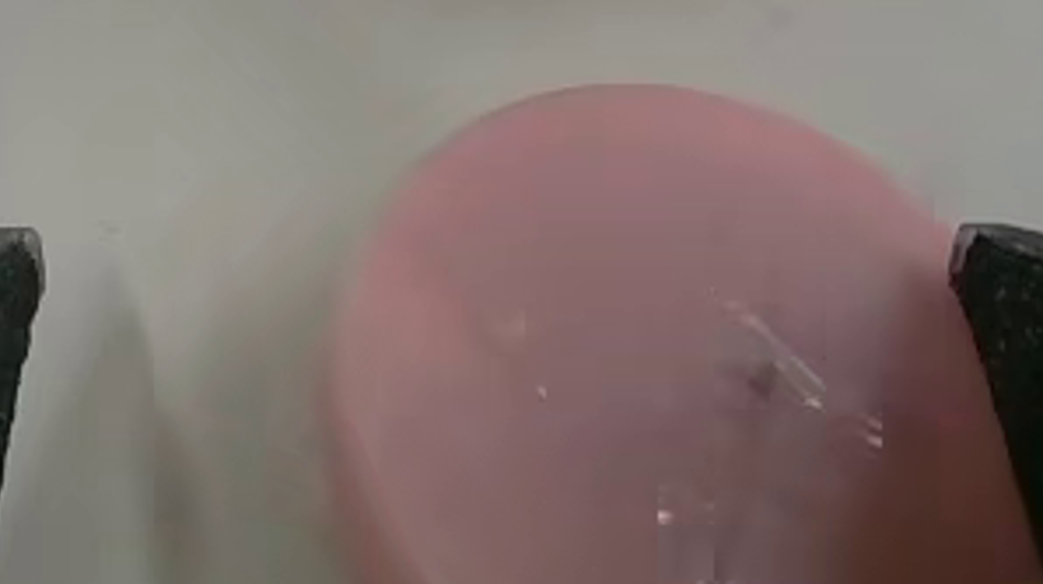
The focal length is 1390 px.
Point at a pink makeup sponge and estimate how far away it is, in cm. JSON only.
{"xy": [694, 561], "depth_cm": 8.5}
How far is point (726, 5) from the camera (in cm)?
14.2
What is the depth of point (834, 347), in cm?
9.4
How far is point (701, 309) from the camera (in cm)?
9.5
